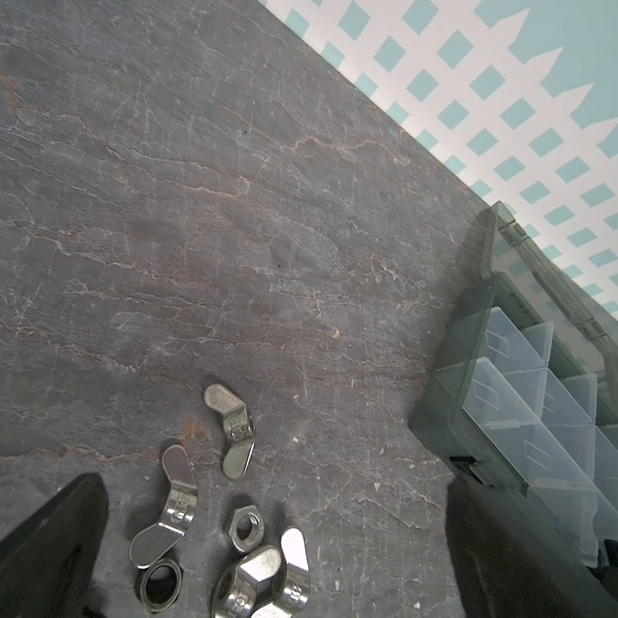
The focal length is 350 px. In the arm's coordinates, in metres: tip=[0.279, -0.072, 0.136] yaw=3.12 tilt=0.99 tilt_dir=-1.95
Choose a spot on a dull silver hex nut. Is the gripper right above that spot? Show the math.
Dull silver hex nut: pixel (246, 513)
Where the gripper would land: (162, 485)
Gap right in the image ≈ 0.050 m
Gap up in the image ≈ -0.015 m
Image right, in the arm's axes = (cos(yaw), sin(yaw)) = (cos(3.12), sin(3.12)) = (-1.000, 0.022)
Image up, in the arm's axes = (-sin(yaw), cos(yaw)) = (-0.022, -1.000)
Move = gap right × image right + gap up × image up = 0.050 × (-1.000, 0.022) + (-0.015) × (-0.022, -1.000) = (-0.050, 0.016) m
New position = tip + move = (0.279, -0.072) + (-0.050, 0.016) = (0.229, -0.056) m
Distance to move = √((-0.050)² + 0.016²) = 0.052 m
Lined up (within 0.02 m)? 0.052 ≥ 0.02, so no
